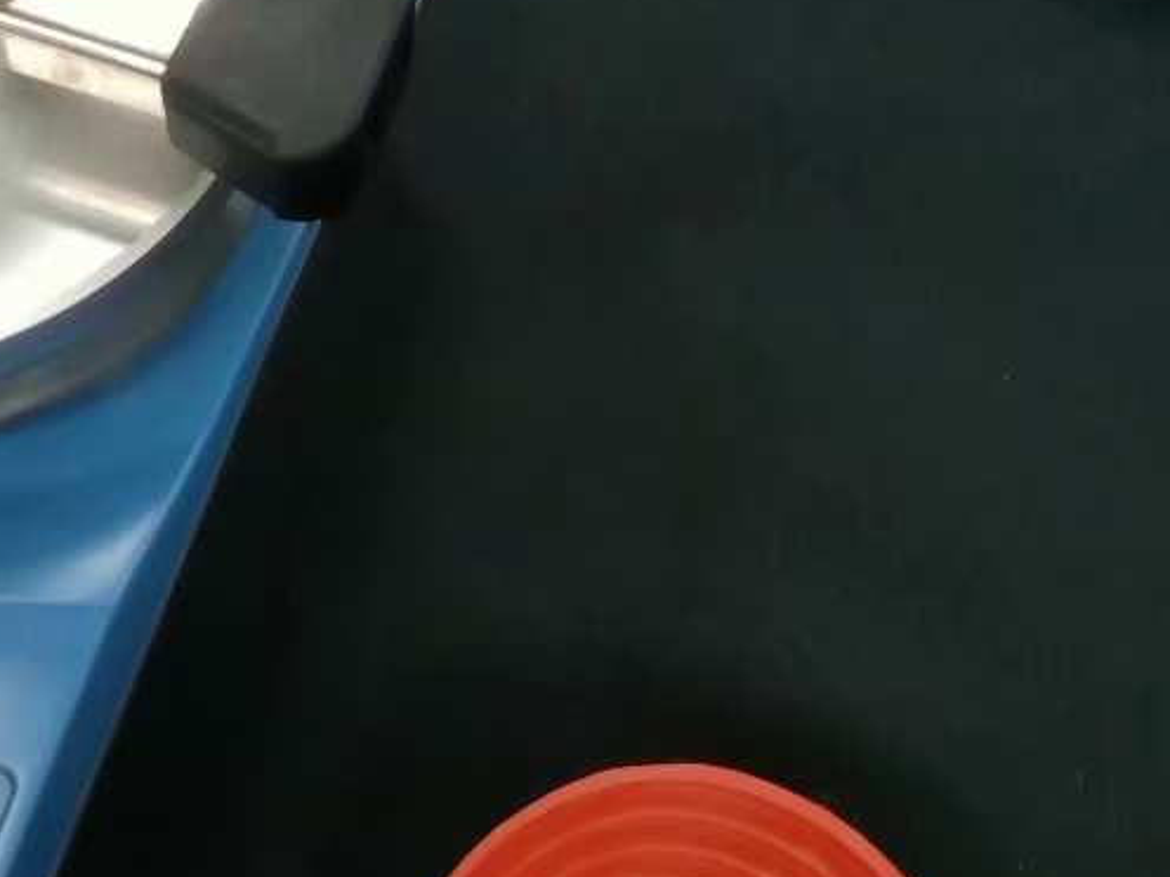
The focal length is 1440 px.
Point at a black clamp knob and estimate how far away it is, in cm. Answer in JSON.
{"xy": [293, 69], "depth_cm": 20.2}
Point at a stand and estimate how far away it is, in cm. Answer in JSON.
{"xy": [675, 849], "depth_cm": 24.0}
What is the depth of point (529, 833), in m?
0.232
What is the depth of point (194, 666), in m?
0.286
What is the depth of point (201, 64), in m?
0.203
